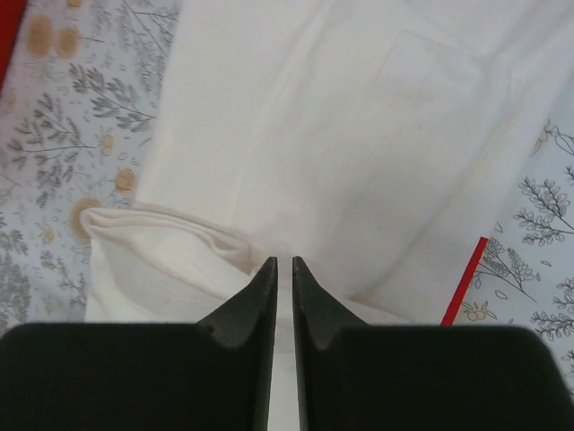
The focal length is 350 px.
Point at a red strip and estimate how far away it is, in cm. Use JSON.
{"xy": [451, 313], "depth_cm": 19.2}
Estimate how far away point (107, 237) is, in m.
0.26
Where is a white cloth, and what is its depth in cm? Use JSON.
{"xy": [355, 136], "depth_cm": 21.7}
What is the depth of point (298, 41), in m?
0.23
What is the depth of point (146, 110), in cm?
27.7
